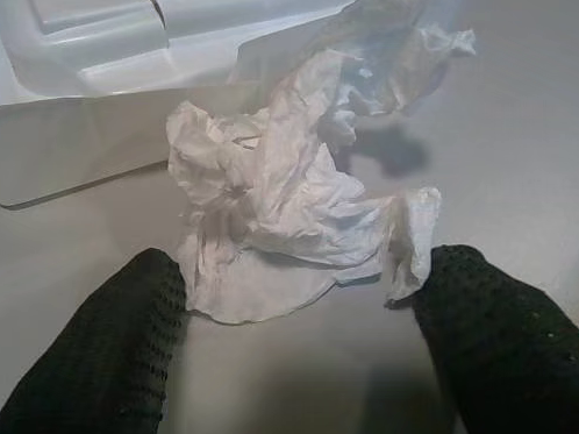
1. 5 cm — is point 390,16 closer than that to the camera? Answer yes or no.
no
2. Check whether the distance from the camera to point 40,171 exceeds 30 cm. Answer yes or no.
no
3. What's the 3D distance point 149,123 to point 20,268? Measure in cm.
4.6 cm
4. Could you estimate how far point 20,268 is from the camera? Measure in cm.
10.8 cm
